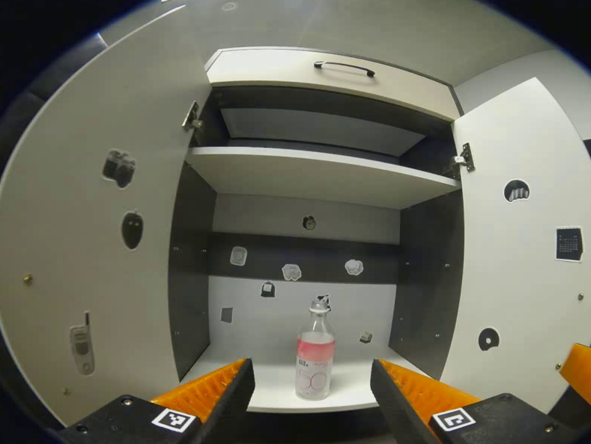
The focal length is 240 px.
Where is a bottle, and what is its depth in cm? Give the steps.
Location: (314, 351)
Edge pixels: (296, 346), (334, 348)
Size in the image = √((334 − 296)² + (348 − 346)²) = 38 px
True size ≈ 5.7 cm
Depth = focal length × true size / size in the image = 240 × 5.7 / 38 = 36.0 cm
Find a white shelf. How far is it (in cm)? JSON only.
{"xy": [314, 175], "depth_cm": 41.6}
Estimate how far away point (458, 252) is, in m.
0.368
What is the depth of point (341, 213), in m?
0.574
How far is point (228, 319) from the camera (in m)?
0.540
